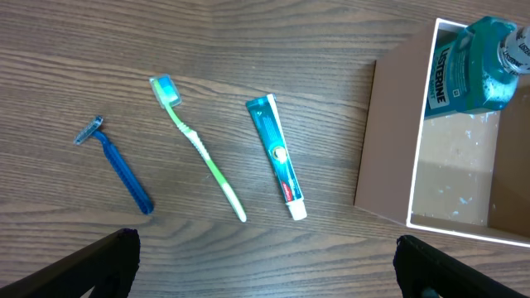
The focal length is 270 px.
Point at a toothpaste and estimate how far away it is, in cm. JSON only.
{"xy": [262, 106], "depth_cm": 30.8}
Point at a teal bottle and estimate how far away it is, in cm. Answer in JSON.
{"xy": [481, 62], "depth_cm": 20.4}
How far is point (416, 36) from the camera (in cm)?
25.6
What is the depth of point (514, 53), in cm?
18.6
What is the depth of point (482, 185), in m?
0.345
